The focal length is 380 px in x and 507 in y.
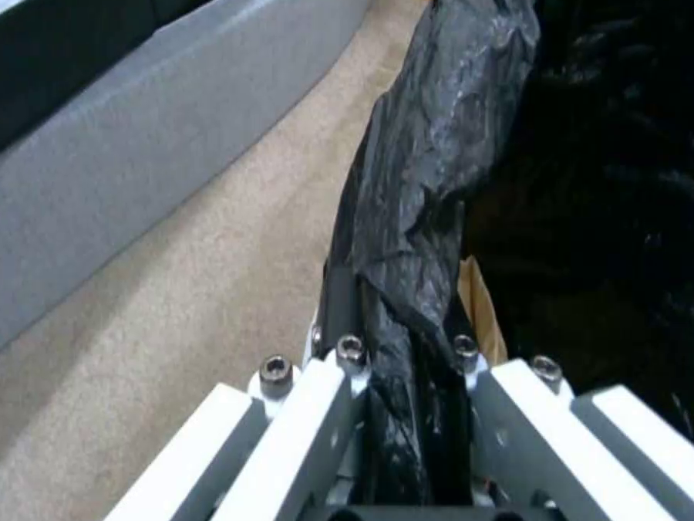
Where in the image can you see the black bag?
[441, 137]

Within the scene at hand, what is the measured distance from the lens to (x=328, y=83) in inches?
30.10

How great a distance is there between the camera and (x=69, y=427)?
420 mm

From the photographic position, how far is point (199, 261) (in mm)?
541

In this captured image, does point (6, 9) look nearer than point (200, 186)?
Yes

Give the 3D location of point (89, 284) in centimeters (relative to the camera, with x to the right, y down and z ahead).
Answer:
(-34.6, 2.4, 50.3)

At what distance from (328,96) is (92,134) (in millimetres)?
431

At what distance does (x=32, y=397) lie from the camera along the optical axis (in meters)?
0.430

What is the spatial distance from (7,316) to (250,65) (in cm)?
39.4

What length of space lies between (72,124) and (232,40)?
224 mm

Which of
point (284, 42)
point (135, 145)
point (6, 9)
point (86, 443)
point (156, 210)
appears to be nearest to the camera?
point (6, 9)

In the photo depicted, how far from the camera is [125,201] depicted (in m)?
0.496

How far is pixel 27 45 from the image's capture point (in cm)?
33.2

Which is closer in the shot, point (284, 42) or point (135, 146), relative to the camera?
point (135, 146)

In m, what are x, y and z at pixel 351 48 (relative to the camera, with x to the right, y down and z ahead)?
(0.010, -0.353, 0.832)

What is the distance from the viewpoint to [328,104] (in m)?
0.734

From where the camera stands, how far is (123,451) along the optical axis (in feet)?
1.359

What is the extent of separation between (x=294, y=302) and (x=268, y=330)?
0.152 ft
